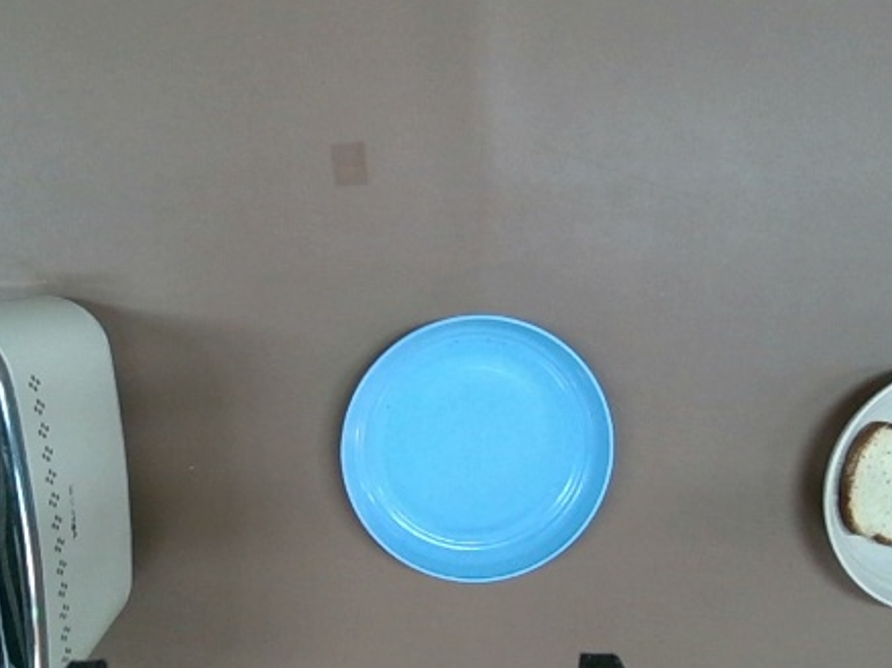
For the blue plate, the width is 20 centimetres.
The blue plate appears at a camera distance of 59 centimetres.
